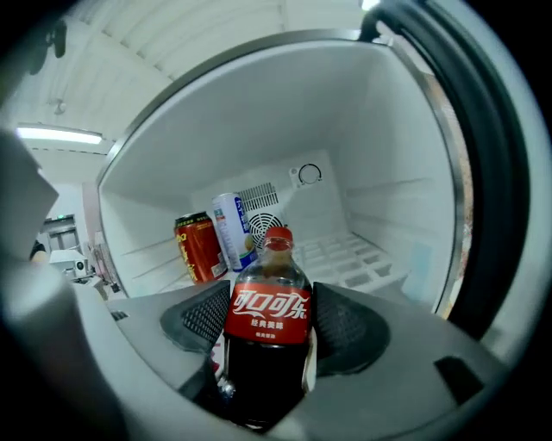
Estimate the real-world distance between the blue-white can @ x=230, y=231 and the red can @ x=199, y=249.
Roughly 5.5 cm.

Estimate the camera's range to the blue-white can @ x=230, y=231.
Roughly 20.1 cm.

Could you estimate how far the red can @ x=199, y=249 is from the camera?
Roughly 17.3 cm.

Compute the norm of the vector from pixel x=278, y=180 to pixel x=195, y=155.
Roughly 16.2 cm.

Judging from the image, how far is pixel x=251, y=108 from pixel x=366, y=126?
Roughly 12.5 cm.

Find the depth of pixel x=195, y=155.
Roughly 15.7 cm.

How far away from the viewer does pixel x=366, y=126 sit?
Roughly 11.0 cm.

